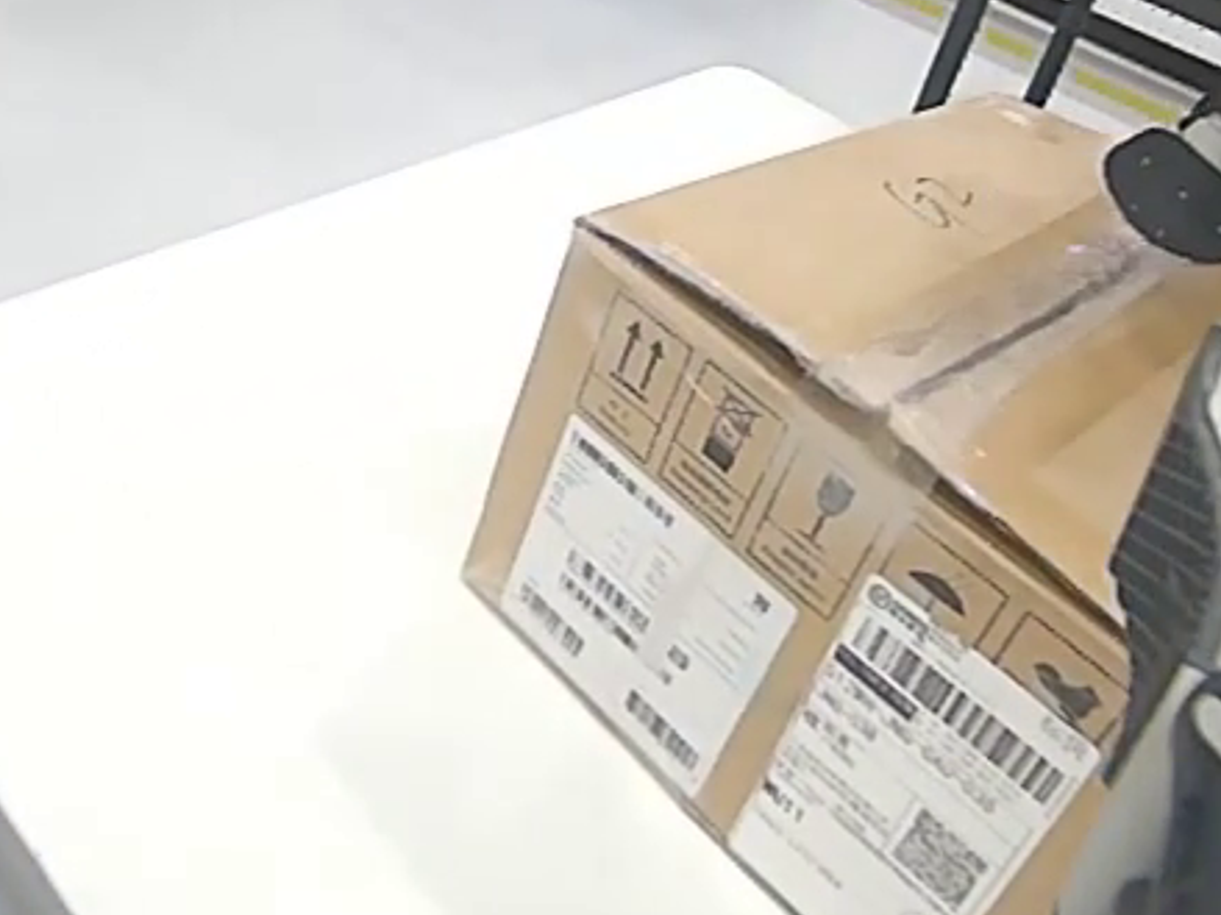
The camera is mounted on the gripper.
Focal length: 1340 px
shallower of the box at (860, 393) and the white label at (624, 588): The box.
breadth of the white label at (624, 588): 0.098 m.
